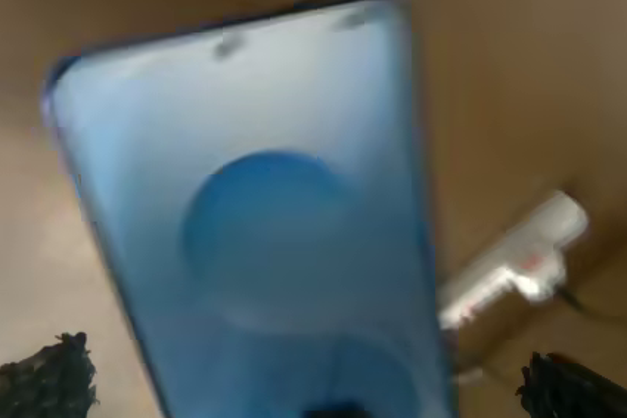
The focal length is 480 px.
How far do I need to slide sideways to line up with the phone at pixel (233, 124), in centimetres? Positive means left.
1.7
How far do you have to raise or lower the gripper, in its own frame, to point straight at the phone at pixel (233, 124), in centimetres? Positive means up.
4.3
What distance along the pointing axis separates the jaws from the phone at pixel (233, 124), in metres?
0.028
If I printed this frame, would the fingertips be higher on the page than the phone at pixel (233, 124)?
no
